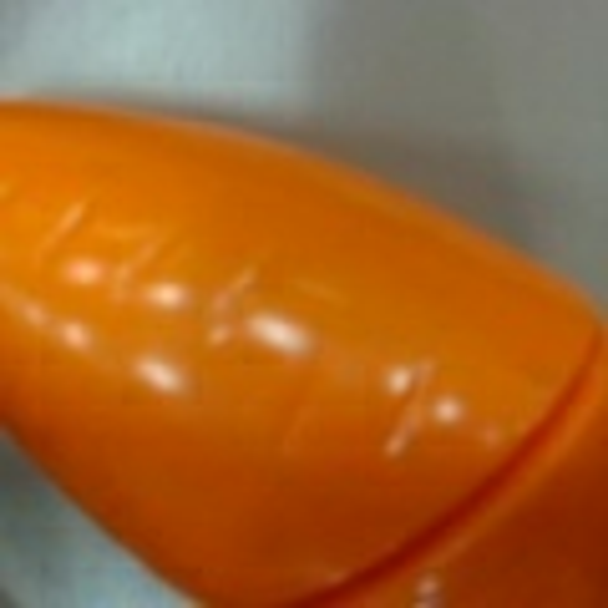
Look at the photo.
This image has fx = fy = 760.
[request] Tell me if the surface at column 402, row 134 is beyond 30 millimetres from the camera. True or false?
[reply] True.
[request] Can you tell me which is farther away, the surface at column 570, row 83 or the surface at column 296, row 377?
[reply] The surface at column 570, row 83.
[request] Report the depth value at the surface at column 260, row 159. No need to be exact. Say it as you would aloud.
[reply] Fifty-one millimetres.
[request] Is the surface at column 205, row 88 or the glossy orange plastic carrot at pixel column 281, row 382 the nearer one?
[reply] The glossy orange plastic carrot at pixel column 281, row 382.
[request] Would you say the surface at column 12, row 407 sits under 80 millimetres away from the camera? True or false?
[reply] True.
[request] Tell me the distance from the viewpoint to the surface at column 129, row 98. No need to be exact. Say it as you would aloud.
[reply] Sixty-seven millimetres.
